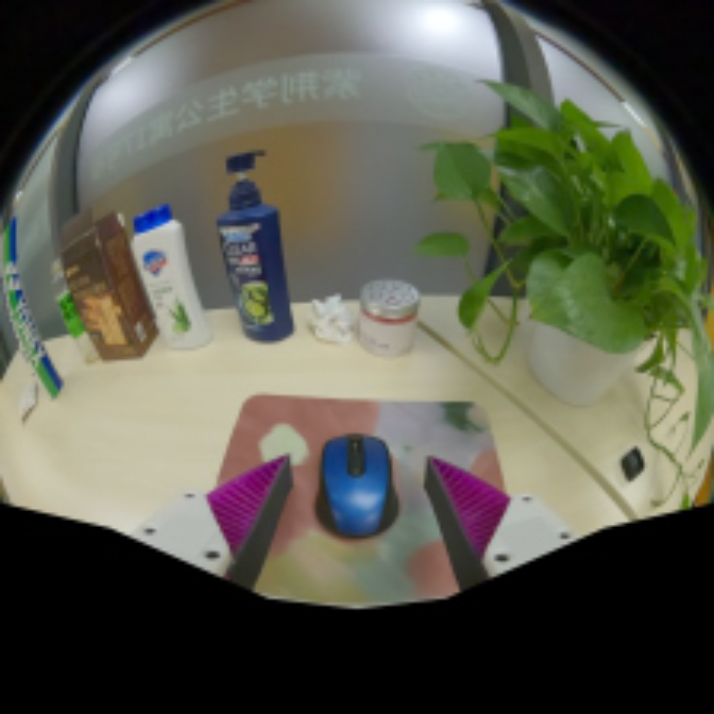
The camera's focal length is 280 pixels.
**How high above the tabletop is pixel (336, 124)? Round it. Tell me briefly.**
It's 28 cm up.

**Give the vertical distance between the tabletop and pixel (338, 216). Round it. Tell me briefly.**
It's 11 cm up.

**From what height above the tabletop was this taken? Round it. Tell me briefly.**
It's 23 cm up.

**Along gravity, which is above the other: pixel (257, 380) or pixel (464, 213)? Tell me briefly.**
It's pixel (464, 213).

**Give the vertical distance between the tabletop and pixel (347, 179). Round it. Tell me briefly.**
Its height is 18 cm.

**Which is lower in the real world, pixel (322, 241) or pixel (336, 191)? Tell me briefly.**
Pixel (322, 241) is lower.

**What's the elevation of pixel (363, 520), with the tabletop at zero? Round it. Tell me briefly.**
It's 3 cm up.

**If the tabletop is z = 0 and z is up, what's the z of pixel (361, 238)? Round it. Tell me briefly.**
It's 7 cm up.

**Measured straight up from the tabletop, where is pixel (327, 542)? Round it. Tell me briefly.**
Its height is 0 cm.

